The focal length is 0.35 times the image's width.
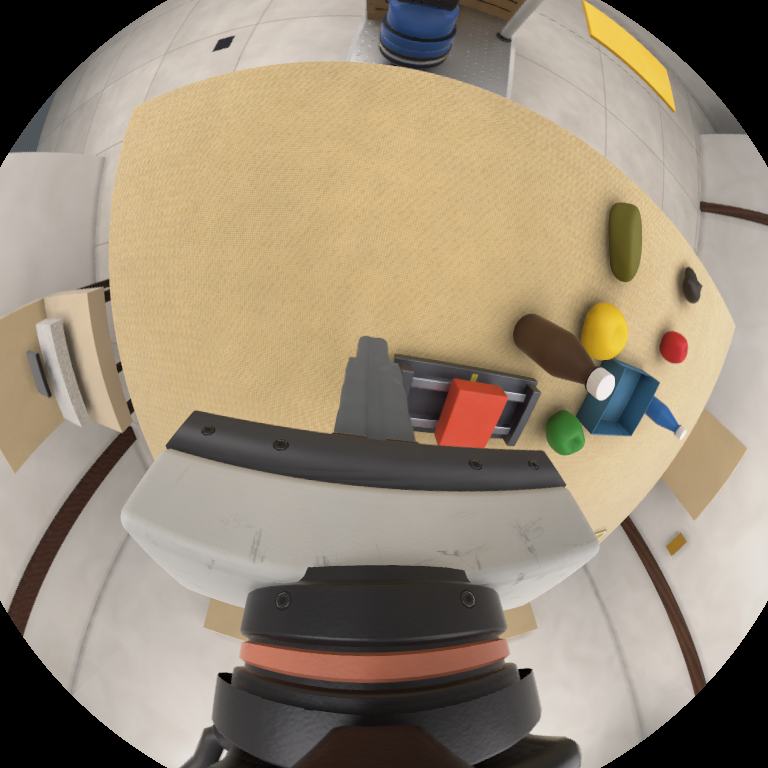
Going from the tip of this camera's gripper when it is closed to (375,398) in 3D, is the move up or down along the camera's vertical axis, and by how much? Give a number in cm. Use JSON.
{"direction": "down", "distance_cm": 3.2}

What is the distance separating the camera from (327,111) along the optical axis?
185 millimetres

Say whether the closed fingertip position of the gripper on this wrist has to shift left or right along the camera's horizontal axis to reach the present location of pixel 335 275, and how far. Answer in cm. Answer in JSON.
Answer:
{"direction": "left", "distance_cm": 4.6}

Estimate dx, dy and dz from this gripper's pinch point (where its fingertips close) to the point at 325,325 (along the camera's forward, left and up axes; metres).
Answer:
(0.110, 0.062, 0.046)

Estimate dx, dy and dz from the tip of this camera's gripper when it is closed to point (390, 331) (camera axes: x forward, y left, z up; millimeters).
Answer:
(117, -18, 39)

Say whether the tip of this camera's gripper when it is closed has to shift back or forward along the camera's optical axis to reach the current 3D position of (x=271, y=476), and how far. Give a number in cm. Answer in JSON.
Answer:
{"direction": "back", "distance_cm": 14.8}

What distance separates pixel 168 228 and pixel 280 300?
208 millimetres

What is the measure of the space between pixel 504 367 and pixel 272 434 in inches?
13.77

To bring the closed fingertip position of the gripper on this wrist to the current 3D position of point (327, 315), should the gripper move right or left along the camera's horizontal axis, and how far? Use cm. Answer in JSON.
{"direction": "left", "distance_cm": 5.9}

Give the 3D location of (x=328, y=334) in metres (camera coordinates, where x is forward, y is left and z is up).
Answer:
(0.322, 0.069, 0.062)

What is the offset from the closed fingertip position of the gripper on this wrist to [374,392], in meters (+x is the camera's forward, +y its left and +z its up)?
(-0.079, -0.005, -0.030)

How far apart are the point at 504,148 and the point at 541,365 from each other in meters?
0.28

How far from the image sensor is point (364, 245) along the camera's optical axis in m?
0.27

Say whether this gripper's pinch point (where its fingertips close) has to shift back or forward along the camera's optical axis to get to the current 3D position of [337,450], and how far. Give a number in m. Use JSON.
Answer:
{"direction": "back", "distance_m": 0.134}

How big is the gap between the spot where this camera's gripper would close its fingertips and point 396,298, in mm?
126

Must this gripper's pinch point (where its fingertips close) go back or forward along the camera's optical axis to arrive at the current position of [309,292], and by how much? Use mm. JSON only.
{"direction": "forward", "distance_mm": 89}

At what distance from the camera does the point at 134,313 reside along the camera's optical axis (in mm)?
280

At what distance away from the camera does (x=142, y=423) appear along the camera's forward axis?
14.98 inches

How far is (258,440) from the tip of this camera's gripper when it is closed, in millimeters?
146

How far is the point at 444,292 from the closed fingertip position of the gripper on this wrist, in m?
0.15
